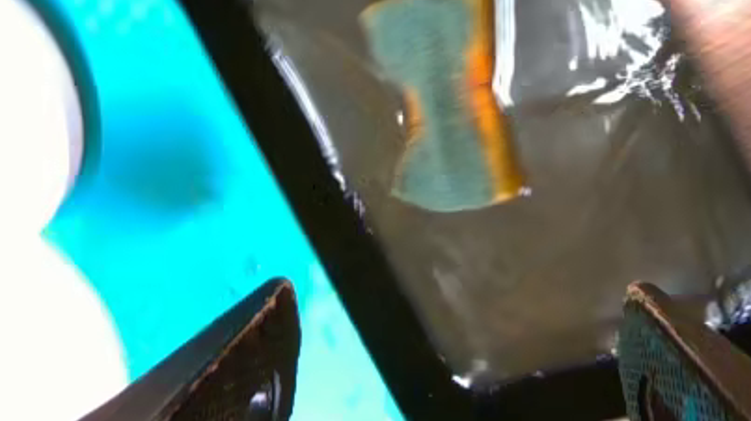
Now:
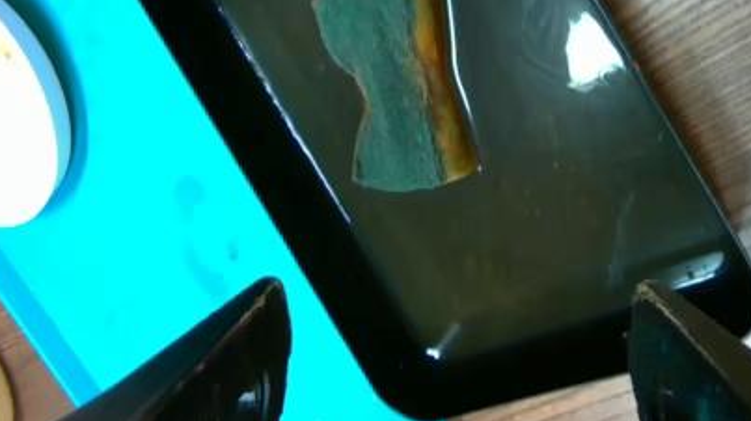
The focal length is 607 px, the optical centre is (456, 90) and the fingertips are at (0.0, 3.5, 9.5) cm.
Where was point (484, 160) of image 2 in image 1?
[532, 181]
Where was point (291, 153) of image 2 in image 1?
[327, 164]
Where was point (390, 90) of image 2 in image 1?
[440, 106]
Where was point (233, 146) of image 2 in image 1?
[267, 153]
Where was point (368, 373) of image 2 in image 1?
[395, 397]
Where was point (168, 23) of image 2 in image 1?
[207, 26]
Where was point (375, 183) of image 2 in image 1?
[418, 200]
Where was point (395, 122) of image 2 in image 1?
[444, 138]
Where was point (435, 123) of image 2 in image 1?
[482, 141]
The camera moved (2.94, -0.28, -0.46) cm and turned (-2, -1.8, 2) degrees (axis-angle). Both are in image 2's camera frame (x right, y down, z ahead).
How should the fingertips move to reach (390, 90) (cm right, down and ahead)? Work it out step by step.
In image 1: (440, 106)
Lens distortion: small
Without the rotation = (440, 106) rotated by (2, 1.8, -2) degrees = (459, 85)
Disparity in x = 459 - 390 = 69 px
Pixels from centre = 459 - 456 = 3 px
Depth = (focal length * move right - pixels from centre * move ahead) / disparity = (607 * 2.94 - 3 * (-0.46)) / 69 = (1784.58 - (-1.38)) / 69 = 1785.96 / 69 = 25.9 cm
Right of the camera = (x - centre x) * depth / focal length = (390 - 456) * 25.9 / 607 = -2.8 cm
Down from the camera = (y - centre y) * depth / focal length = (90 - 90) * 25.9 / 607 = 0.0 cm
Offset = (right, down, depth) - fingertips = (-2.8, 0.0, 25.9) - (0.0, 3.5, 9.5) = (-2.8, -3.5, 16.4) cm
Between the fingers? no
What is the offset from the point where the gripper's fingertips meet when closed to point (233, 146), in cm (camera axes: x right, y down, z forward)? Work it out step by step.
In image 1: (267, 153)
Lens distortion: small
Without the rotation = (267, 153) rotated by (2, 1.8, -2) degrees = (290, 137)
Disparity in x = 290 - 233 = 57 px
Pixels from centre = 290 - 456 = -166 px
Depth = (focal length * move right - pixels from centre * move ahead) / disparity = (607 * 2.94 - (-166) * (-0.46)) / 57 = (1784.58 - 76.36) / 57 = 1708.22 / 57 = 30.0 cm
Right of the camera = (x - centre x) * depth / focal length = (233 - 456) * 30.0 / 607 = -11.0 cm
Down from the camera = (y - centre y) * depth / focal length = (146 - 90) * 30.0 / 607 = 2.8 cm
Offset = (right, down, depth) - fingertips = (-11.0, 2.8, 30.0) - (0.0, 3.5, 9.5) = (-11.0, -0.7, 20.5) cm
Between the fingers? no
